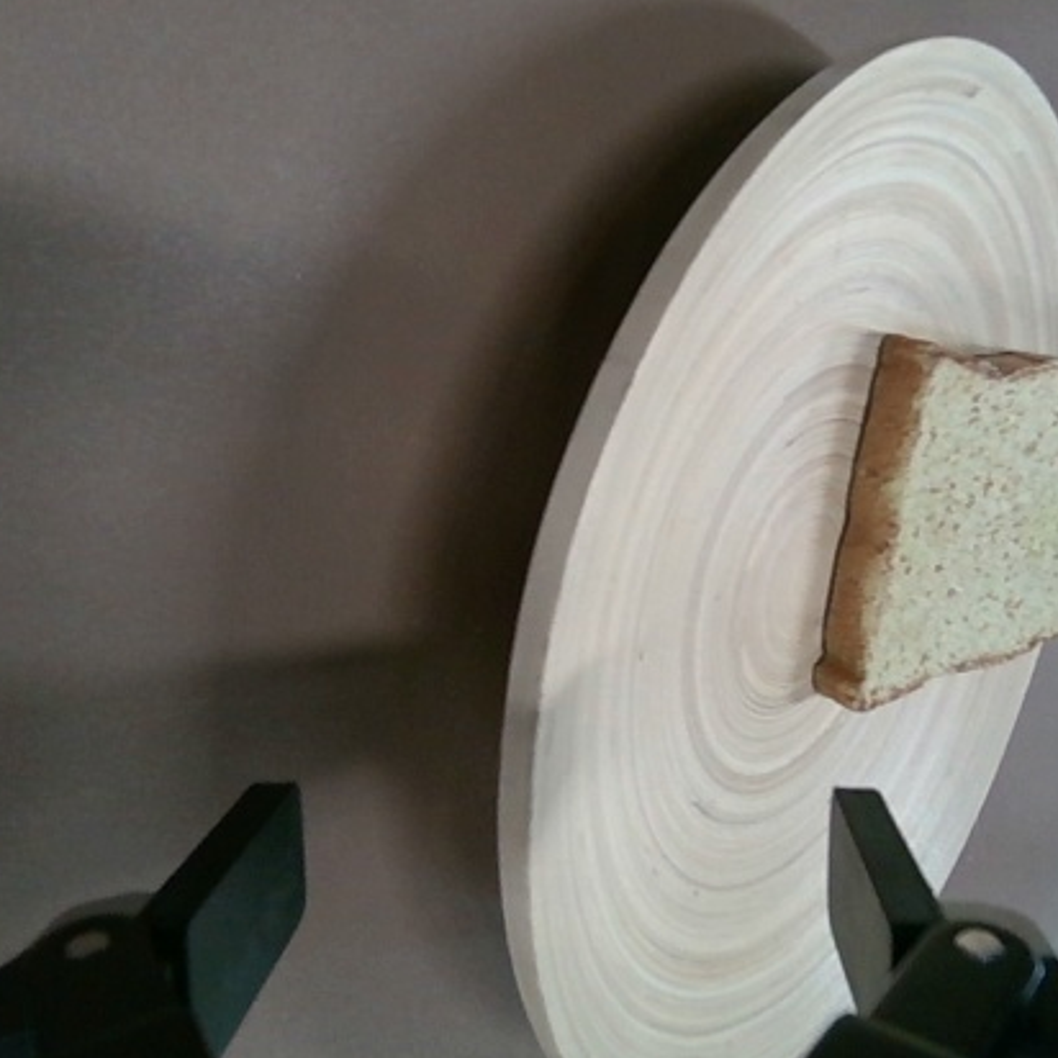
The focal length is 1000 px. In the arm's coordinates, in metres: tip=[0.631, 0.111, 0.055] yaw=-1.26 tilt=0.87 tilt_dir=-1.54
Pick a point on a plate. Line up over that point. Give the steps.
Plate: pixel (825, 342)
Going straight down, the gripper lands at: (503, 819)
Offset right in the picture ≈ 0.146 m
Offset up in the picture ≈ 0.061 m
Picture right, in the arm's axes = (cos(yaw), sin(yaw)) = (cos(-1.26), sin(-1.26)) = (0.306, -0.952)
Picture up, in the arm's axes = (-sin(yaw), cos(yaw)) = (0.952, 0.306)
Move = offset right * picture right + offset up * picture up = 0.146 * (0.306, -0.952) + 0.061 * (0.952, 0.306) = (0.103, -0.120) m
Goal = tip + move = (0.631, 0.111) + (0.103, -0.120) = (0.734, -0.009) m
Length of the move = sqrt(0.103^2 + (-0.120)^2) = 0.158 m
Already lined up (within 0.02 m)? 0.158 >= 0.02, so no
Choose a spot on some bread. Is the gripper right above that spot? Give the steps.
Bread: pixel (984, 525)
Going straight down, the gripper lands at: (503, 819)
Offset right in the picture ≈ 0.216 m
Offset up in the picture ≈ -0.007 m, ignoring height (the point only appears above the landing spot because of the viewpoint)
Picture right, in the arm's axes = (cos(yaw), sin(yaw)) = (cos(-1.26), sin(-1.26)) = (0.306, -0.952)
Picture up, in the arm's axes = (-sin(yaw), cos(yaw)) = (0.952, 0.306)
Move = offset right * picture right + offset up * picture up = 0.216 * (0.306, -0.952) + (-0.007) * (0.952, 0.306) = (0.059, -0.208) m
Goal = tip + move = (0.631, 0.111) + (0.059, -0.208) = (0.690, -0.097) m
Length of the move = sqrt(0.059^2 + (-0.208)^2) = 0.216 m
Lined up (within 0.02 m)? 0.216 >= 0.02, so no
